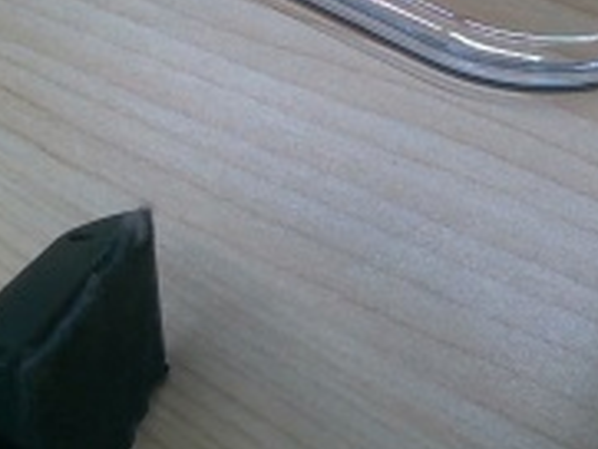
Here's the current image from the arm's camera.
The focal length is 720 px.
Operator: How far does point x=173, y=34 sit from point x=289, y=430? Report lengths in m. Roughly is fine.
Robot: 0.08 m
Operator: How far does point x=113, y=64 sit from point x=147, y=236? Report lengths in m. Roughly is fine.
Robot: 0.06 m
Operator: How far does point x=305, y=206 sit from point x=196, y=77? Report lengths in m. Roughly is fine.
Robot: 0.03 m
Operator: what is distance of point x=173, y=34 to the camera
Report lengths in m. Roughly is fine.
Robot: 0.14 m
